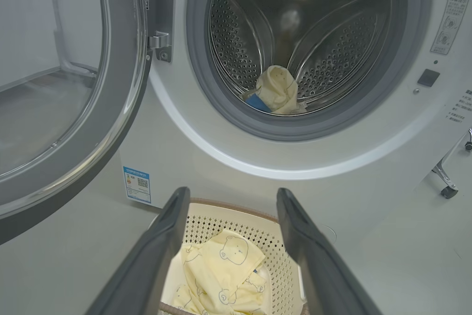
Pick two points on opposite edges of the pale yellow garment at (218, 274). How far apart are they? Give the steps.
True size ≈ 18.6 cm
Endpoints: (183, 269), (266, 283)
Size in the image = √((266 - 183)² + (283 - 269)²) = 84 px
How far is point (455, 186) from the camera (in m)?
0.996
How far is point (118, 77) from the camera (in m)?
0.239
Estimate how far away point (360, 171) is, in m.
0.418
